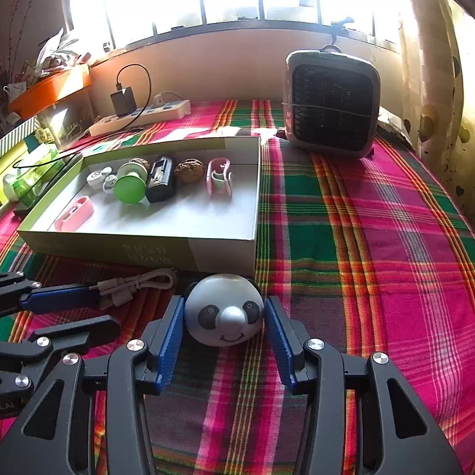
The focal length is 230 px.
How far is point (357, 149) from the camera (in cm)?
21.4
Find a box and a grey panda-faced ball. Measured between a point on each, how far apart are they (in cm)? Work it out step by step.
Box: pixel (202, 241), depth: about 12.8 cm
Grey panda-faced ball: pixel (223, 309), depth: about 10.8 cm
Gap in the image plane: about 3.6 cm
Depth gap = 12.8 - 10.8 = 2.0 cm
Distance = sqrt(gap in the image plane^2 + depth gap^2) = sqrt(3.6^2 + 2.0^2) = 4.1 cm
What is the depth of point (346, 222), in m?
0.17
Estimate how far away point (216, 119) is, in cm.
37.1
